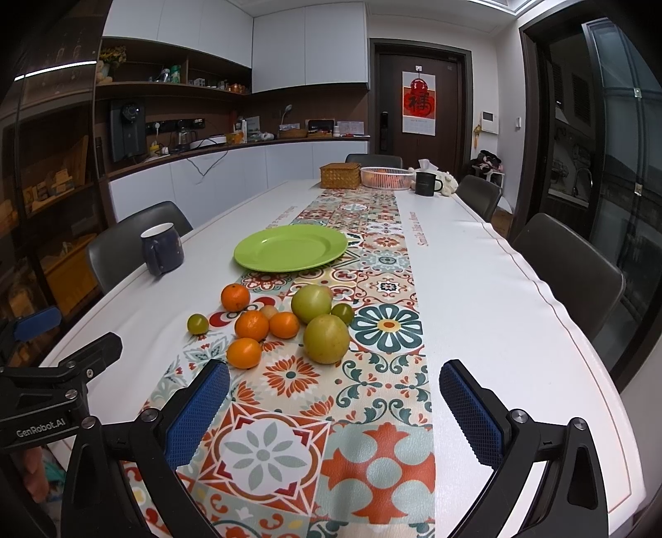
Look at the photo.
**Would pulling the black mug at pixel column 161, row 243 to the left bring it closer to the centre of the photo?**
no

**To widen the gap between the black mug and the fruit at pixel column 325, row 335, which way in the picture should the black mug be slid, right or left?**
left

**Sorting items by how far they are from the camera, closest first, does the fruit at pixel column 325, row 335 come after the black mug?**
no

